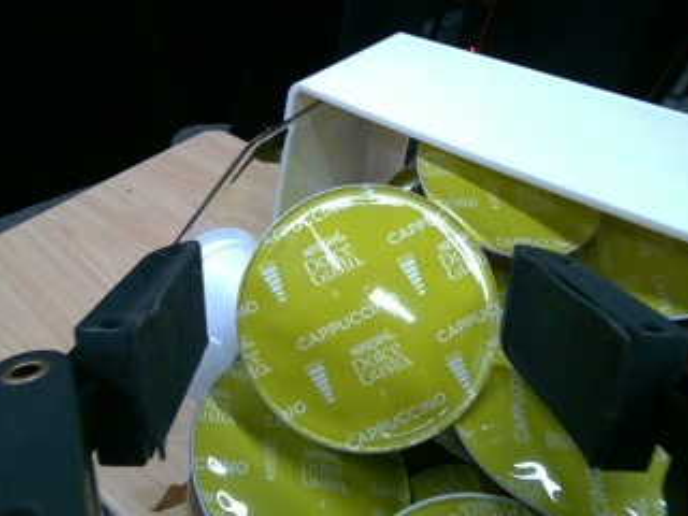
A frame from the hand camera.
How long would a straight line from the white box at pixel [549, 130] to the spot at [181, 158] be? Roughly 47.7 cm.
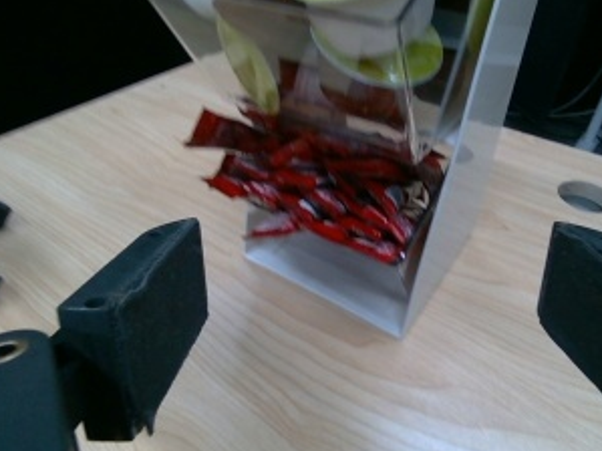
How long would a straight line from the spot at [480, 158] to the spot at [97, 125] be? Roughly 42.5 cm.
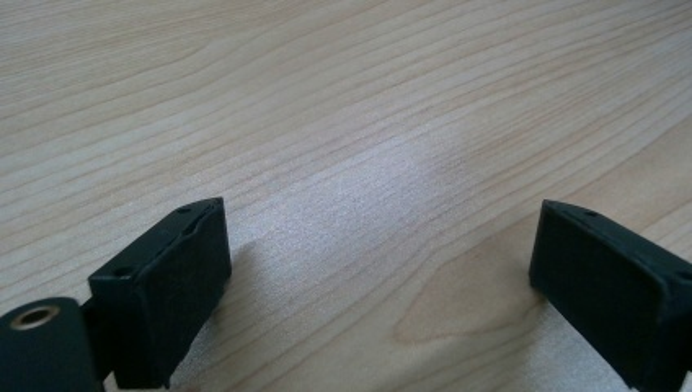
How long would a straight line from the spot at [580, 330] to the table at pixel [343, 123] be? Roughly 9.3 cm.
